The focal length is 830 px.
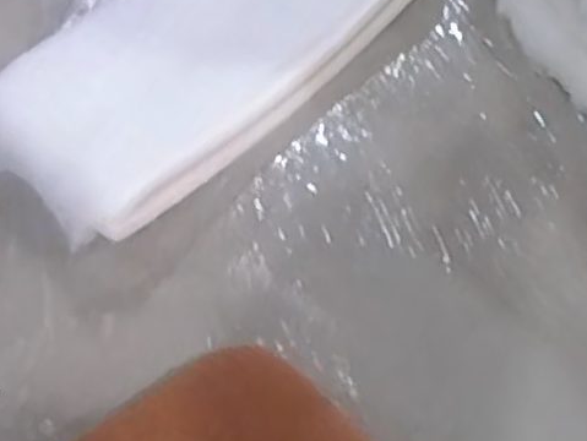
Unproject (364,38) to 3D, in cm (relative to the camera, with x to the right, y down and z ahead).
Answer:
(7.4, -19.0, 85.4)

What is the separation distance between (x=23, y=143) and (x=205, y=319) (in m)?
0.22

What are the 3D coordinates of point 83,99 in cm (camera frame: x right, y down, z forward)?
(-18.5, -10.8, 75.8)

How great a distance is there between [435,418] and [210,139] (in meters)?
0.31

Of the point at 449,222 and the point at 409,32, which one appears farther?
the point at 409,32

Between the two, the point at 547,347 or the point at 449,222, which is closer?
the point at 547,347

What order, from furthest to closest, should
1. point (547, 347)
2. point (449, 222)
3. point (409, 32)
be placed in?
point (409, 32) > point (449, 222) > point (547, 347)

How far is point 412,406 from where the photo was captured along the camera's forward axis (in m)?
0.66

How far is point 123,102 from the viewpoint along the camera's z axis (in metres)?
0.76

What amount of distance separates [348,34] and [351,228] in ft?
0.69

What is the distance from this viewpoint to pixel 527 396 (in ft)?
2.16

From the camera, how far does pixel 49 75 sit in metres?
0.78

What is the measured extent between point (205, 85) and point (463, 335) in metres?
0.32

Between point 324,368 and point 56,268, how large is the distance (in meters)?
0.25

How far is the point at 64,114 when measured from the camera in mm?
752

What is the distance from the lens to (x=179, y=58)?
782 mm

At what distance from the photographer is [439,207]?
76.1cm

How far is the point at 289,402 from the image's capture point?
595 mm

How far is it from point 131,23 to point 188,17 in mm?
53

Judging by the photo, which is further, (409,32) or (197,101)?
(409,32)

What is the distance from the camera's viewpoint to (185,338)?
0.72m

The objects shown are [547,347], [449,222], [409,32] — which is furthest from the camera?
[409,32]

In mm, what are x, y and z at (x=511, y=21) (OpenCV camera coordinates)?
(224, -205, 825)
